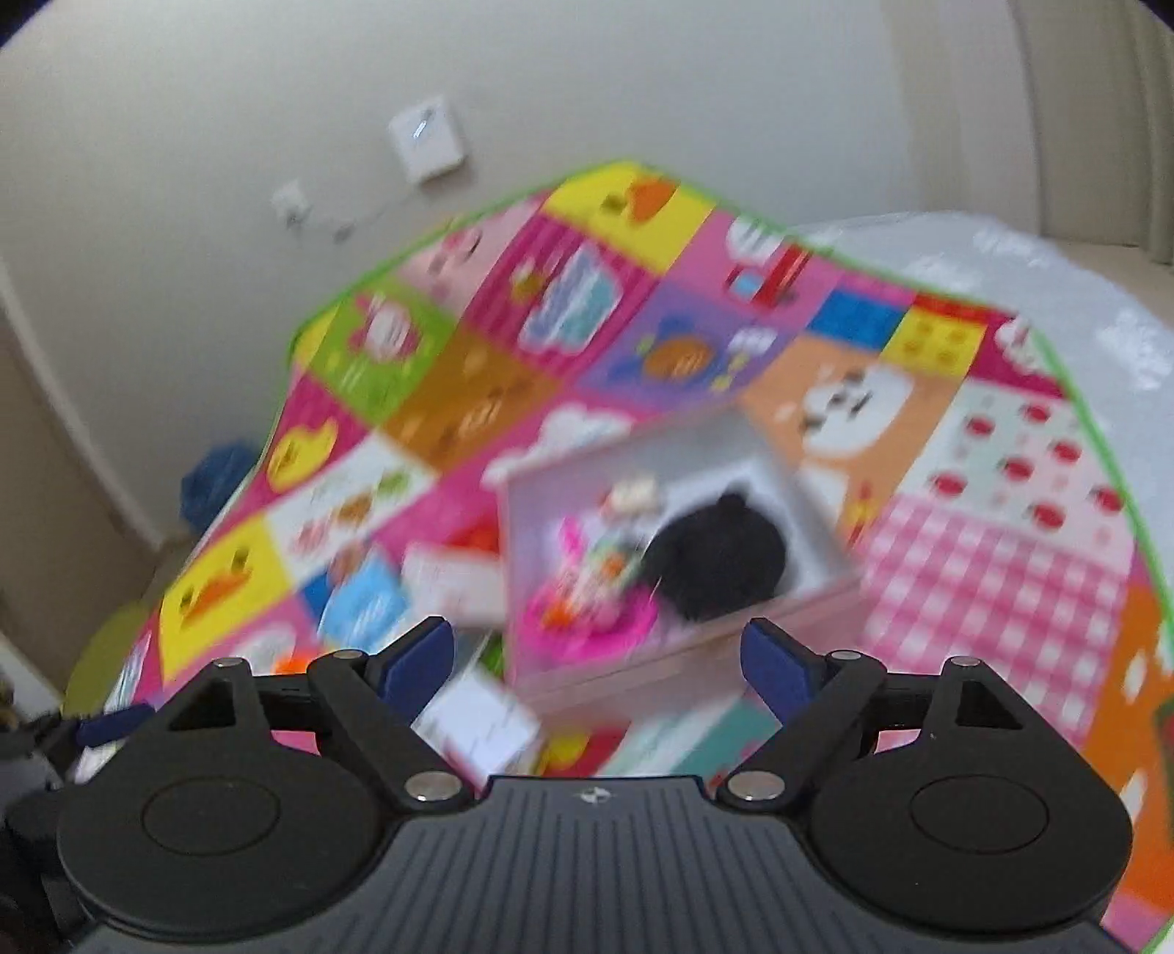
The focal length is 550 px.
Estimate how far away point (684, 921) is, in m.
0.037
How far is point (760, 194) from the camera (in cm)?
102.7
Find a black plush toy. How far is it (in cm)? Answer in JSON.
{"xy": [719, 561], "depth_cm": 30.5}
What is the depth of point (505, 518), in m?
0.384
